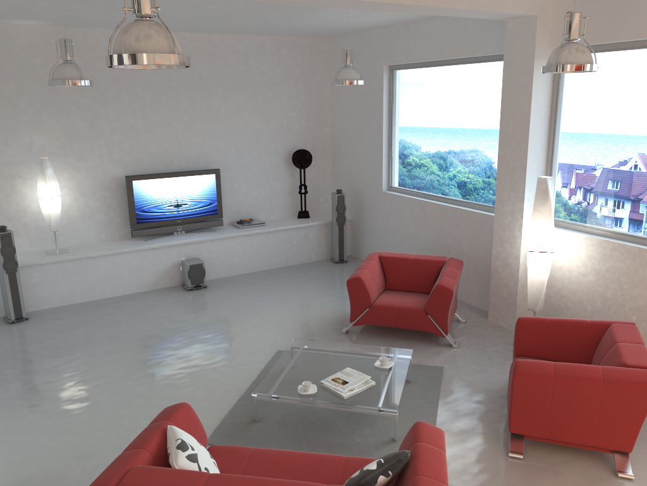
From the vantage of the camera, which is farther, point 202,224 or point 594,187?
point 202,224

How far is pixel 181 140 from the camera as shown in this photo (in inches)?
324

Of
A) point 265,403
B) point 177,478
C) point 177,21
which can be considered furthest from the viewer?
point 177,21

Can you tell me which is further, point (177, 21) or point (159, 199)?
point (159, 199)

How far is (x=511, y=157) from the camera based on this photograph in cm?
596

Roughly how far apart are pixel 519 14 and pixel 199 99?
4.68 metres

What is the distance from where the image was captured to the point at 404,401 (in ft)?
15.9

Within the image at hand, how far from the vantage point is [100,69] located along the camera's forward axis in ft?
24.6

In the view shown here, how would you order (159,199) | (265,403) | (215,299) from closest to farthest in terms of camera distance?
(265,403) → (215,299) → (159,199)

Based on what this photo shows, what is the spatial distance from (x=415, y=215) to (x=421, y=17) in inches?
101

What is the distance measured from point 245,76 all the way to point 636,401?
682 centimetres

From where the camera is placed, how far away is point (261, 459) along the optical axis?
3.47 metres

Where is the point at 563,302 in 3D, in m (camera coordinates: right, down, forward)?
(2.52, 0.62, 5.87)

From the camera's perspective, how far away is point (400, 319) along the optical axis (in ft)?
19.6

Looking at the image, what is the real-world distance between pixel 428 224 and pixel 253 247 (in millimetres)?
2682

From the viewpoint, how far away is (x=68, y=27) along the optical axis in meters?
7.22

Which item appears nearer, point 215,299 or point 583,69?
point 583,69

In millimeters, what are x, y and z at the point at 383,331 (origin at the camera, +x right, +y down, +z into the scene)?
(673, 1001, 6316)

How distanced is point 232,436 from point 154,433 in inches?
49.2

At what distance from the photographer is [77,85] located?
531 centimetres

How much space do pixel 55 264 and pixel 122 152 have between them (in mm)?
1794

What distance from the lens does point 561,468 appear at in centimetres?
395

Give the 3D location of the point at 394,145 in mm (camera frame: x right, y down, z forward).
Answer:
(1042, -1421, 8211)
